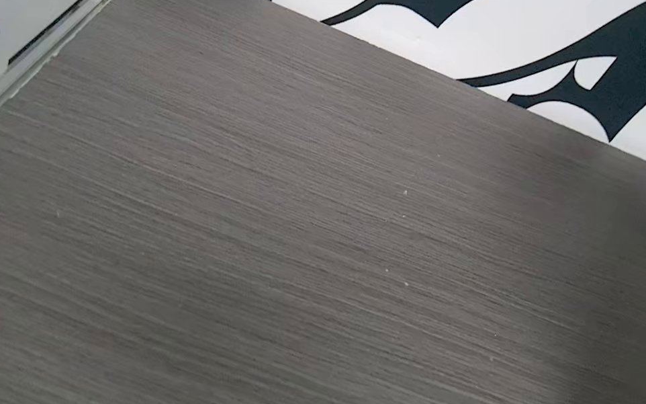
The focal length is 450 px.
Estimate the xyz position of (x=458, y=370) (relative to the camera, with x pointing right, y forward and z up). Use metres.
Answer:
(0.081, 0.268, -0.094)

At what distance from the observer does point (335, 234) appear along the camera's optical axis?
0.304 meters

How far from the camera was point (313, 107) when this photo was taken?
0.375 metres

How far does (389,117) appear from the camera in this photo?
15.43 inches

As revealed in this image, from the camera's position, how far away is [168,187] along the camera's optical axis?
29.2 cm

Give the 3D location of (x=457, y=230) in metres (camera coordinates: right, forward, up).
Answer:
(0.100, 0.335, -0.019)

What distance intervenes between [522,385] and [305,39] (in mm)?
322

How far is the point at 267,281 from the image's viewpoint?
270 mm

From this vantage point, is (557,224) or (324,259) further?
(557,224)

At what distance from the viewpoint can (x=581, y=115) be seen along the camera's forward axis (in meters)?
0.475

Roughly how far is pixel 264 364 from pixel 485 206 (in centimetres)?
21.3

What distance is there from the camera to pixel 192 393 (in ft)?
0.730

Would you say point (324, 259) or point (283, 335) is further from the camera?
point (324, 259)

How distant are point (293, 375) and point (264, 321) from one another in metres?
0.032

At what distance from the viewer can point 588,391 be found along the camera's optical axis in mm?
284

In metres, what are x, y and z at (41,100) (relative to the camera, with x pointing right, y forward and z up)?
(-0.193, 0.307, 0.065)

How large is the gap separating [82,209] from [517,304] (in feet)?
0.937

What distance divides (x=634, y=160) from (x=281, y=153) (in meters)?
0.364

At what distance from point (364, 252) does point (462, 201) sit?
0.102m

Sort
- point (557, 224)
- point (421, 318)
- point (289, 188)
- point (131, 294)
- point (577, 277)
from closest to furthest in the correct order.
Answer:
point (131, 294)
point (421, 318)
point (289, 188)
point (577, 277)
point (557, 224)

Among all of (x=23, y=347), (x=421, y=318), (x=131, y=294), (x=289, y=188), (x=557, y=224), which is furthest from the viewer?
(x=557, y=224)

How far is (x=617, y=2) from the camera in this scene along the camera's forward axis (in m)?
0.400

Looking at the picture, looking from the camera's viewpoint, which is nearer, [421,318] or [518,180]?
[421,318]
